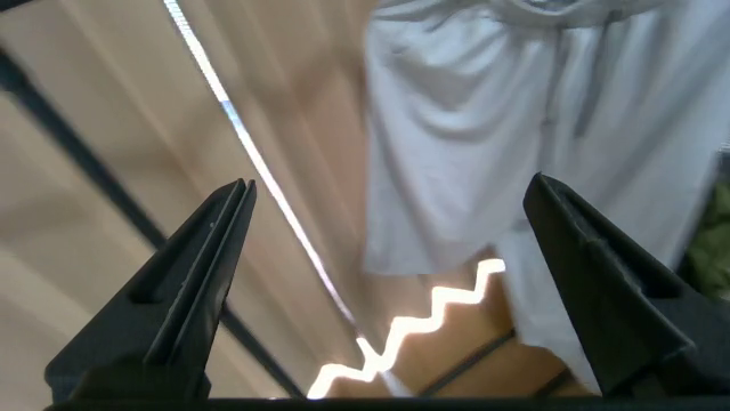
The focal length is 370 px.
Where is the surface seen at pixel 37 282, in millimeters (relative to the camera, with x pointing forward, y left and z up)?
(606, 538, -128)

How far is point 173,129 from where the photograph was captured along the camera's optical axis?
23.75 inches

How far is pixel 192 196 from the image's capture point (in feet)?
2.223

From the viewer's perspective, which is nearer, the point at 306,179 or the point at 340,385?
the point at 306,179

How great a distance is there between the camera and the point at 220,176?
2.194 feet

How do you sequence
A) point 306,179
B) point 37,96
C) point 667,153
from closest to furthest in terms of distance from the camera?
point 37,96
point 667,153
point 306,179

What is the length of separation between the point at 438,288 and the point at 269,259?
21.77 inches

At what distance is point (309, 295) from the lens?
887 millimetres

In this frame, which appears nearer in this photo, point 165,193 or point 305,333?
point 165,193

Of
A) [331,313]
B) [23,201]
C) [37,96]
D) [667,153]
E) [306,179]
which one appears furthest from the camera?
[331,313]

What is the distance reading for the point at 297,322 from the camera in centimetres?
95.5

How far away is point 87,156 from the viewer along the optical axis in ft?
1.017

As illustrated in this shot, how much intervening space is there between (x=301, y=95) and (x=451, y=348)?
0.818m

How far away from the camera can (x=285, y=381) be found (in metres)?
0.563

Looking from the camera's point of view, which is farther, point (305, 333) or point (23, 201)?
point (305, 333)

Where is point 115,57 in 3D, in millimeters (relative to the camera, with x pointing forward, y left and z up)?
(525, 353, 211)

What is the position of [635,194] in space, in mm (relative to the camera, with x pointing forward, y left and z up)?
(477, -354, 14)

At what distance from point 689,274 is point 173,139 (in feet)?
3.071

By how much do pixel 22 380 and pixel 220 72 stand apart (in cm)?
70.4

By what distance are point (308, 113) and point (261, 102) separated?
92 mm

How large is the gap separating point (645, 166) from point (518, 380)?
2.377 ft

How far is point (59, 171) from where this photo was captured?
54.9 centimetres

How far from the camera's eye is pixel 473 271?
1.160m
